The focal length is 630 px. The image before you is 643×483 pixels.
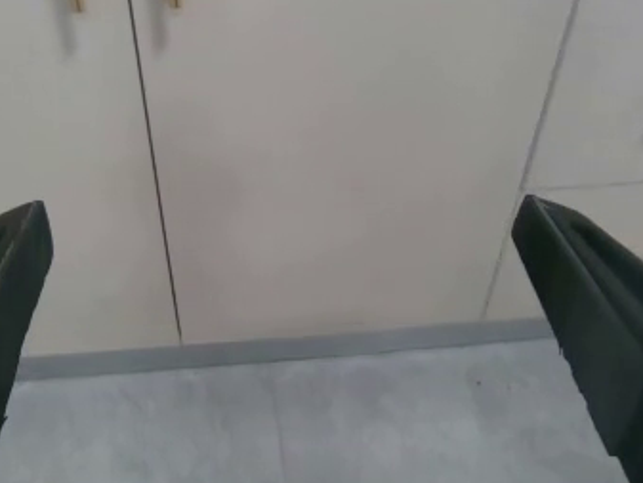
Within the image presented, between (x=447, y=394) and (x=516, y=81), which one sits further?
(x=447, y=394)

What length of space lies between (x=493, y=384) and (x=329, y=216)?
397 millimetres

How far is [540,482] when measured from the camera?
2.752 feet

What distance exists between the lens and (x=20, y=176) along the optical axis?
608 mm

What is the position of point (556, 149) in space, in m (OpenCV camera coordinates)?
(0.256, -0.101, 0.723)

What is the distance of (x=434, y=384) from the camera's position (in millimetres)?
933

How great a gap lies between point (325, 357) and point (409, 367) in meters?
0.126

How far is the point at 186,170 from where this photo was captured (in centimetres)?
64.6

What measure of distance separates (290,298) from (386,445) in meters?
0.249

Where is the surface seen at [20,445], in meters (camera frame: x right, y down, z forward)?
(-0.422, 0.287, 0.817)

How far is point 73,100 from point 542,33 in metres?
0.455

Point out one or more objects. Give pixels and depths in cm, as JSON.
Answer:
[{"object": "cabinet", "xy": [357, 88], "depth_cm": 62.3}]

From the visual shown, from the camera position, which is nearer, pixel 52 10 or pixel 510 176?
pixel 52 10

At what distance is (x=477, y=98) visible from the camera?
2.165ft

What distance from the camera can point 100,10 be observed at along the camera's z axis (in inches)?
20.48

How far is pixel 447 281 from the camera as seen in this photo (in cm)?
83.6

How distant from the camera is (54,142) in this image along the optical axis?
593 mm

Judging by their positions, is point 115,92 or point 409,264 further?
point 409,264
